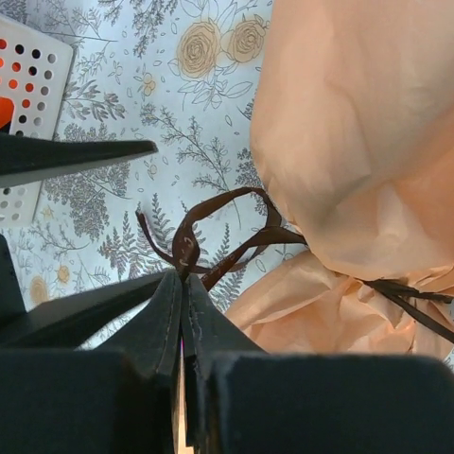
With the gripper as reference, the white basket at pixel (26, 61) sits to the left.
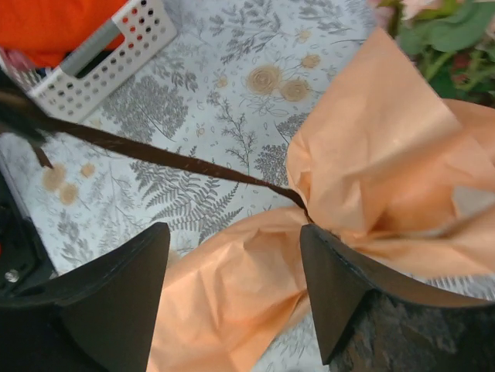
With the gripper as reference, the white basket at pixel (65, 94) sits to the left.
